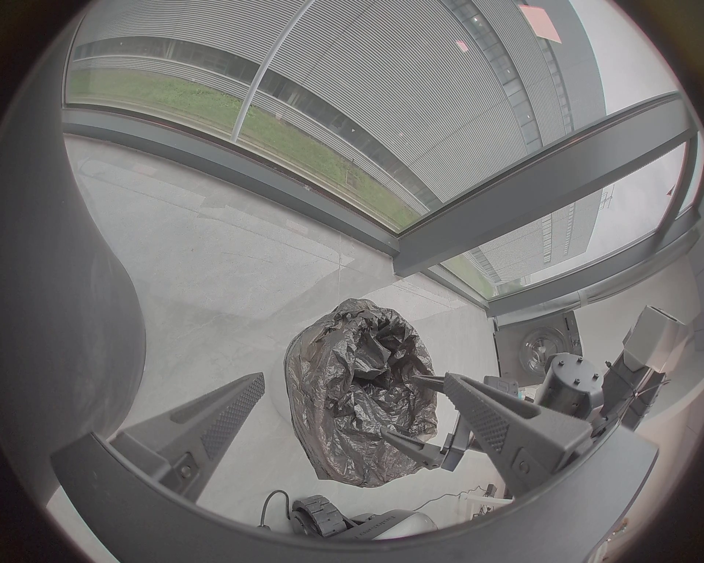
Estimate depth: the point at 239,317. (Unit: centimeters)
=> Somewhere near 34.1 centimeters.
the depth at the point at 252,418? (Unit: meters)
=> Roughly 0.296 meters.
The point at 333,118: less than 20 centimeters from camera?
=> nope
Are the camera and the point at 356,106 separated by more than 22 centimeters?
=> yep
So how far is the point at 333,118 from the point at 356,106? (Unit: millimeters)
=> ~63 millimeters
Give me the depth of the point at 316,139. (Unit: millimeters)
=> 410 millimeters, roughly.
